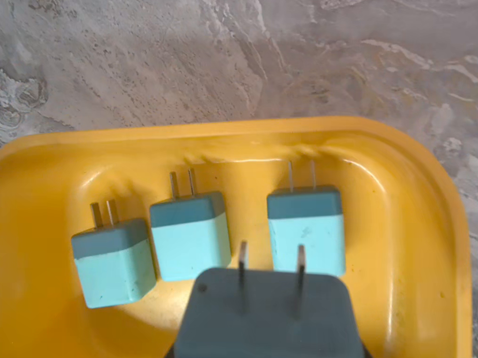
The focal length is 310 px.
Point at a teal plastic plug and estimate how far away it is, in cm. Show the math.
Position in the image: (191, 235)
Edge pixels: (151, 230), (226, 219)
Size in pixels = √((226 − 151)² + (230 − 219)²) = 76 px
Actual size ≈ 4.4 cm
Depth = focal length × actual size / size in pixels = 310 × 4.4 / 76 = 17.9 cm
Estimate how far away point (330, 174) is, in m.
0.19
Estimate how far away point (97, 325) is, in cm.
21.8
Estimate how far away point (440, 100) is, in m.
0.18
